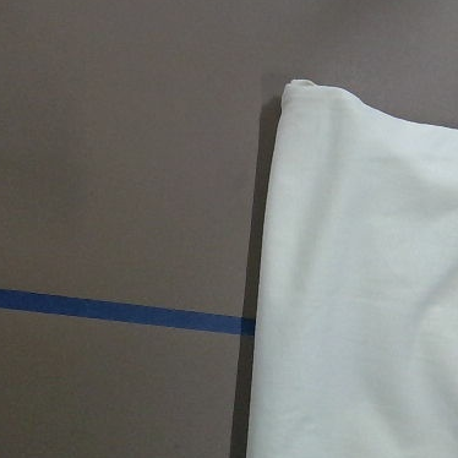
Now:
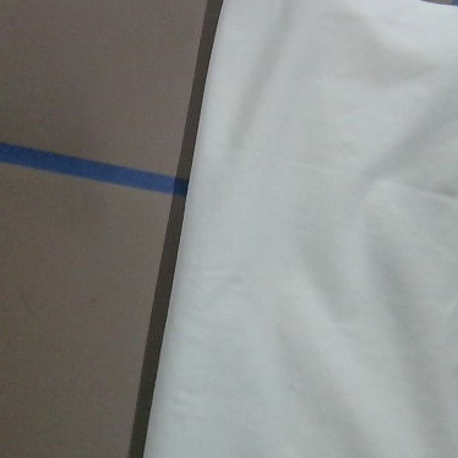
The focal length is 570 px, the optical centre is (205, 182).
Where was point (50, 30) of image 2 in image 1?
[124, 193]
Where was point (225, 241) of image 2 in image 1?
[295, 380]
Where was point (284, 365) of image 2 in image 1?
out of view
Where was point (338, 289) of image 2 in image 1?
[403, 417]
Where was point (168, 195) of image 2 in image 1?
[236, 335]
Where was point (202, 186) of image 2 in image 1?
[270, 328]
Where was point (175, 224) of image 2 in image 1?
[247, 366]
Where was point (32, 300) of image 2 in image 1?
[123, 451]
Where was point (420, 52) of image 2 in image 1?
out of view
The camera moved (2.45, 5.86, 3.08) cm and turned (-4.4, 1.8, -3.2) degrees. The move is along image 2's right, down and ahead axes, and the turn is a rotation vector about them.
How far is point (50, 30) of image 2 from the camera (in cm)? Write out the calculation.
Same point in image 1: (124, 193)
Lens distortion: small
Corrected for the turn = (124, 193) rotated by (4.4, -1.8, 3.2) degrees = (106, 144)
Parallax in y = 144 - 30 = 114 px
Pixels from centre = 144 - 182 = -38 px
Depth = (focal length · move down - pixels from centre · move ahead) / parallax = (570 · 5.86 - (-38) · 3.08) / 114 = (3340.2 - (-117.04)) / 114 = 3457.24 / 114 = 30.3 cm
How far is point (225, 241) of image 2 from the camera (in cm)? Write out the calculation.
Same point in image 1: (295, 380)
Lens distortion: small
Corrected for the turn = (295, 380) rotated by (4.4, -1.8, 3.2) degrees = (265, 335)
Parallax in y = 335 - 241 = 94 px
Pixels from centre = 335 - 182 = 153 px
Depth = (focal length · move down - pixels from centre · move ahead) / parallax = (570 · 5.86 - 153 · 3.08) / 94 = (3340.2 - 471.24) / 94 = 2868.96 / 94 = 30.5 cm
